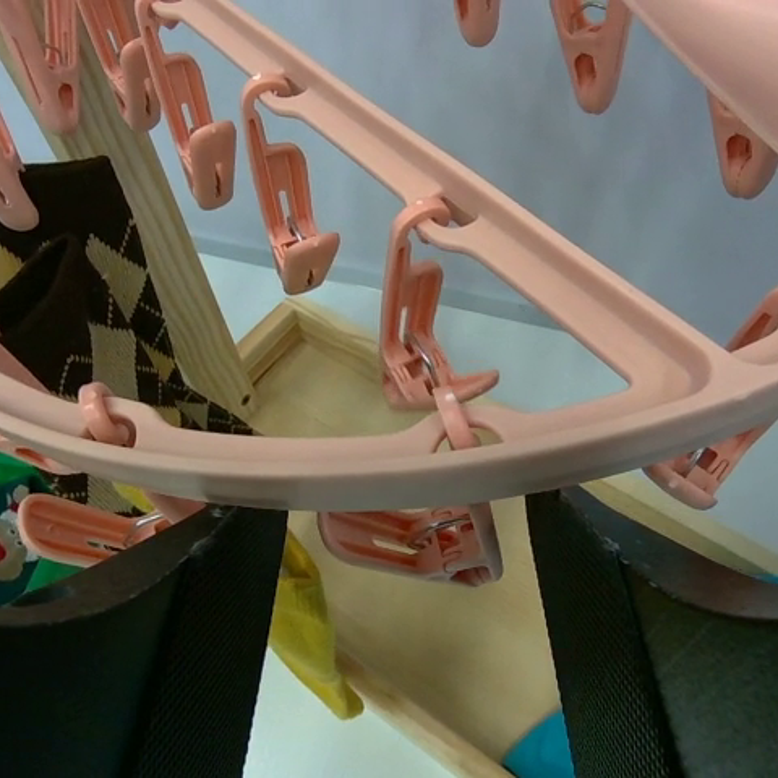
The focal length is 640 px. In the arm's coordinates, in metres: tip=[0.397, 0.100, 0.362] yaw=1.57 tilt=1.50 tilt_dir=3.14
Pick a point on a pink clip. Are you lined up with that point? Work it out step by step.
Pink clip: at (305, 252)
Spot straight below the gripper: (411, 709)
Offset right in the picture ≈ -0.030 m
Offset up in the picture ≈ 0.078 m
Picture right, in the arm's axes = (cos(yaw), sin(yaw)) = (cos(1.57), sin(1.57)) = (0.001, 1.000)
Picture up, in the arm's axes = (-sin(yaw), cos(yaw)) = (-1.000, 0.001)
Move = offset right × picture right + offset up × picture up = -0.030 × (0.001, 1.000) + 0.078 × (-1.000, 0.001) = (-0.078, -0.030) m
Goal = tip + move = (0.397, 0.100) + (-0.078, -0.030) = (0.319, 0.070) m
Distance to move = √((-0.078)² + (-0.030)²) = 0.084 m
Lined up (within 0.02 m)? 0.084 ≥ 0.02, so no
